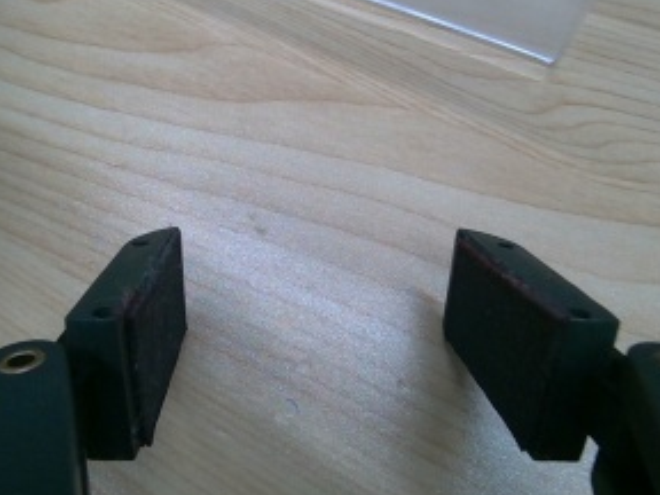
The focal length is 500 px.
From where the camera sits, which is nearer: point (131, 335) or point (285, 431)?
point (131, 335)

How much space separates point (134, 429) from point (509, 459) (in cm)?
7.3

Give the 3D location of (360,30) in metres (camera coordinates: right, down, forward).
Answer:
(0.009, -0.068, 0.158)

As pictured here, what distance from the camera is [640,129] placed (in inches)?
5.87

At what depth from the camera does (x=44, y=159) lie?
0.125 m

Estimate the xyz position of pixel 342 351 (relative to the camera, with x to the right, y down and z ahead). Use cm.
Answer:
(0.2, 2.3, 10.9)

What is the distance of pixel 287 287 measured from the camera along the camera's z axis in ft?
0.377

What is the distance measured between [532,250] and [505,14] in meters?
0.080

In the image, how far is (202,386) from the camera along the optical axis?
0.102 metres

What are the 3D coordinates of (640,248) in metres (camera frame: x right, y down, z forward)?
(0.075, 0.000, 0.130)

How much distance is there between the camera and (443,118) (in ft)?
0.474

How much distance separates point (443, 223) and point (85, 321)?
0.295ft

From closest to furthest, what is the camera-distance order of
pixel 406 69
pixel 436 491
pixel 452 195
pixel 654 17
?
pixel 436 491
pixel 452 195
pixel 406 69
pixel 654 17

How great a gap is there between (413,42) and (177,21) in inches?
2.94

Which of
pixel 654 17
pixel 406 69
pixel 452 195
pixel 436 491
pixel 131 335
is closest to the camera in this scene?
pixel 131 335

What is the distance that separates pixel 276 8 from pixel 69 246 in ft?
0.331

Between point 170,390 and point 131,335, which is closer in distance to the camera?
point 131,335

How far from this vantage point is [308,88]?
14.5 centimetres

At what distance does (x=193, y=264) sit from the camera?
0.115m

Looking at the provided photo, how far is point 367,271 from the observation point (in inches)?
4.69

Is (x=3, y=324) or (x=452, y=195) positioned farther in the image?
(x=452, y=195)

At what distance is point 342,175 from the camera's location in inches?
5.19
